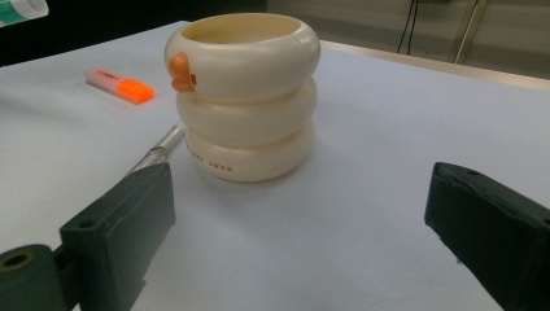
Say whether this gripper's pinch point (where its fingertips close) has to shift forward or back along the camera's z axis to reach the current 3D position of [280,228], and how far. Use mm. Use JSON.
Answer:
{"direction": "forward", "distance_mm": 63}

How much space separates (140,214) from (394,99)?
0.29 meters

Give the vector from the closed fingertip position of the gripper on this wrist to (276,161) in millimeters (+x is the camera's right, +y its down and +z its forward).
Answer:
(-7, -2, 83)

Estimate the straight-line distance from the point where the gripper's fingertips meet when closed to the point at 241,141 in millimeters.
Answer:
75

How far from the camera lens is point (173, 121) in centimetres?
28.1

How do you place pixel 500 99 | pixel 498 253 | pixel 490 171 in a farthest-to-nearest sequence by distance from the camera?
pixel 500 99 → pixel 490 171 → pixel 498 253

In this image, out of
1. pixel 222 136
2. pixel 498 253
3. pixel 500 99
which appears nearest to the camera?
pixel 498 253

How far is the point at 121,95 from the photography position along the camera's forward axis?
0.32m

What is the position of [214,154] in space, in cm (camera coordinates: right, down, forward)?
(-4.0, 0.0, 19.0)

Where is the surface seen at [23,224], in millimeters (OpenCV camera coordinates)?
(-164, 46, 183)

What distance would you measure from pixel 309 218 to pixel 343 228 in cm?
2.2

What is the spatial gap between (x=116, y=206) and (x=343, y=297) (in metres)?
0.12

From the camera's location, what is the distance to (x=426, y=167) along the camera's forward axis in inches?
8.46

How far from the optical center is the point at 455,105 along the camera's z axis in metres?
0.29

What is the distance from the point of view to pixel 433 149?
23.2 cm

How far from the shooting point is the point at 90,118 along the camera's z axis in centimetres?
29.2

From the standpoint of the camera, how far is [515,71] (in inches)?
45.78

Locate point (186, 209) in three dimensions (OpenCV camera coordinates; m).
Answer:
(-0.059, 0.036, 0.189)

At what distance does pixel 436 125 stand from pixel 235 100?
0.20 meters

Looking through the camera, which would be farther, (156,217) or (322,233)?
(322,233)

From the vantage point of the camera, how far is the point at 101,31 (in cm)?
71.7

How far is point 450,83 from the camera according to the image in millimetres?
326

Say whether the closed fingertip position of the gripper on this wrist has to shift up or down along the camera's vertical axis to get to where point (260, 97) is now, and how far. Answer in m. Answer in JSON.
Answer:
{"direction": "up", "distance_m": 0.040}

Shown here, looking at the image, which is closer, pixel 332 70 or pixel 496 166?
pixel 496 166

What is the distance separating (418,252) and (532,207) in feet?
0.35

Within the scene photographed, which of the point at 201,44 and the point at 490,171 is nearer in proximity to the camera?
the point at 201,44

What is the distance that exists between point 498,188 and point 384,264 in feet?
0.32
